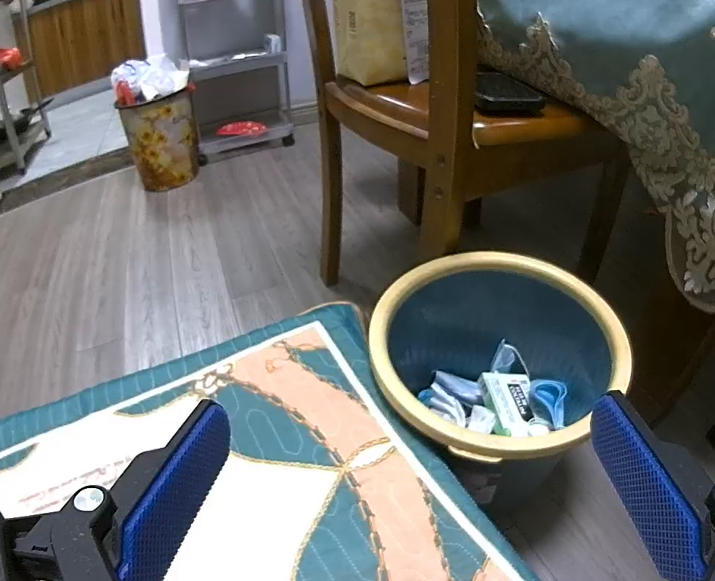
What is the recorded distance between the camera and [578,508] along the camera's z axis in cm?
50.8

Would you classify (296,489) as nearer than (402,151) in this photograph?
Yes

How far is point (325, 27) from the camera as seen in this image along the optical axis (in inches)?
23.79

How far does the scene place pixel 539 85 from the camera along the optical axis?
518 mm

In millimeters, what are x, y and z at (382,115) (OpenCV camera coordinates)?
(27, -214, 525)

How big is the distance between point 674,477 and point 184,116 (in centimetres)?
136.6

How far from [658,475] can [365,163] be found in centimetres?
131.9

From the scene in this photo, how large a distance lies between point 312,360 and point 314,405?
0.05 meters

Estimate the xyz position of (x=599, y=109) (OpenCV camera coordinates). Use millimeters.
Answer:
(277, -212, 440)

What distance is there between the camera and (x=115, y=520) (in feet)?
0.24

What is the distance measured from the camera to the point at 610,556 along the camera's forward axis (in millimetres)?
444

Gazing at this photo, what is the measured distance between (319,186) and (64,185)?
1032 millimetres

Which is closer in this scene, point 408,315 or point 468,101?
point 468,101

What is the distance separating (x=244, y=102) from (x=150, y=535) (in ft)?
5.13

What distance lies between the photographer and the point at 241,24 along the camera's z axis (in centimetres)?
127.8

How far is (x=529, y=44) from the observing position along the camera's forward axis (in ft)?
1.56

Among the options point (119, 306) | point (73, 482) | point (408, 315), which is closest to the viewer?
point (73, 482)

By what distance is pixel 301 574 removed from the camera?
286 millimetres

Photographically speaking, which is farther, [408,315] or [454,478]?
[408,315]

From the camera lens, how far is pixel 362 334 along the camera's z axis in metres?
0.49

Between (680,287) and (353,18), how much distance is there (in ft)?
1.71

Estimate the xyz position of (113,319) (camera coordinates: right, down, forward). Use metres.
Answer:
(-0.518, 0.063, 0.850)

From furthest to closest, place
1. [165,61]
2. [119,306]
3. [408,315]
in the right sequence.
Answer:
[165,61] > [119,306] > [408,315]
